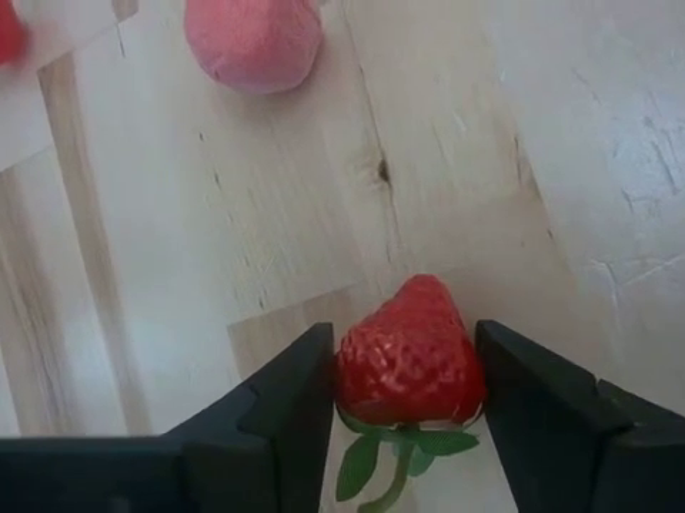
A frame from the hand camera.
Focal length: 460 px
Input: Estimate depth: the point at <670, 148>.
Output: approximately 9.7 cm
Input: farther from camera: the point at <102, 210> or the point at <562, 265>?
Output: the point at <102, 210>
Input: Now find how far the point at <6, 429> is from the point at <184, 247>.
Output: approximately 9.5 cm
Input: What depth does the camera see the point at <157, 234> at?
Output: approximately 14.1 cm
